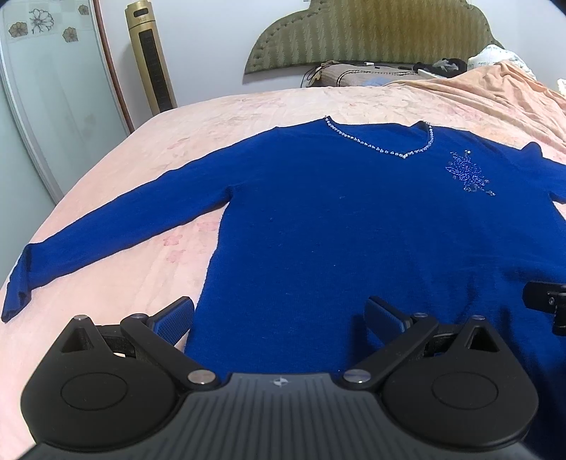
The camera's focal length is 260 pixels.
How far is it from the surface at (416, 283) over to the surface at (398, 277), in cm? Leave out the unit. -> 1.5
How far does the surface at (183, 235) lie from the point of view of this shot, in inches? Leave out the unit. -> 10.1
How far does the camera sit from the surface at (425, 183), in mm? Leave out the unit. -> 257
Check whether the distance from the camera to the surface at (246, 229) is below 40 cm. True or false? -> True.
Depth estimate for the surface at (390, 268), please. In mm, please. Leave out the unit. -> 186
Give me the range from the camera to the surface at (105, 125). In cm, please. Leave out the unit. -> 106.8
